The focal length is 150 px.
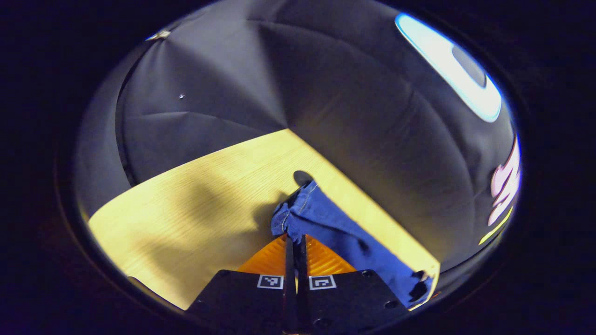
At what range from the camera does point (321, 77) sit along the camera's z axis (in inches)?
7.83

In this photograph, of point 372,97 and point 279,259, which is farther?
point 372,97

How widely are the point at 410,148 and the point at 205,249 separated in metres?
0.340

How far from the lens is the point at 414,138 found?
17.7cm

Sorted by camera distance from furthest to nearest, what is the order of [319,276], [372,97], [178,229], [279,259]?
[372,97], [178,229], [279,259], [319,276]

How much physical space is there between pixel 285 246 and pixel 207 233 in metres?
0.113

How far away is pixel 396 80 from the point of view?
136 mm

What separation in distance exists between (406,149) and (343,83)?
15.9cm

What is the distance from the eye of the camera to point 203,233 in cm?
14.6

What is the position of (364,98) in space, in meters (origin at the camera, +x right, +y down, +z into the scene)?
(0.102, -0.124, 0.188)

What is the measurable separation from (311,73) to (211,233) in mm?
312

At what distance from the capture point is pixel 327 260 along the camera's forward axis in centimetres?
8.8

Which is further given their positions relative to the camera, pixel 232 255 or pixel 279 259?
pixel 232 255

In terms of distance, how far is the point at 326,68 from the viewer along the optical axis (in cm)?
18.2

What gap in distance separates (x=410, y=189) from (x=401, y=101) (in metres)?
0.192

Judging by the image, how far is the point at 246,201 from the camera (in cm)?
20.4

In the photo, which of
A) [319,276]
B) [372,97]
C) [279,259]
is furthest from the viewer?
[372,97]

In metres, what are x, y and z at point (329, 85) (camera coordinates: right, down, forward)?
(0.052, -0.158, 0.204)

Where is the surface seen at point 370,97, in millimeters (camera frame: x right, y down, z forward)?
(109, -123, 181)

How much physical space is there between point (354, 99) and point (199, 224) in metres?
0.303

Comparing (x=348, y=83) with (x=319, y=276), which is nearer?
(x=319, y=276)

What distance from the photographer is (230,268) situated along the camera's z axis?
5.11 inches

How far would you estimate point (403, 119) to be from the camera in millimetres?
170
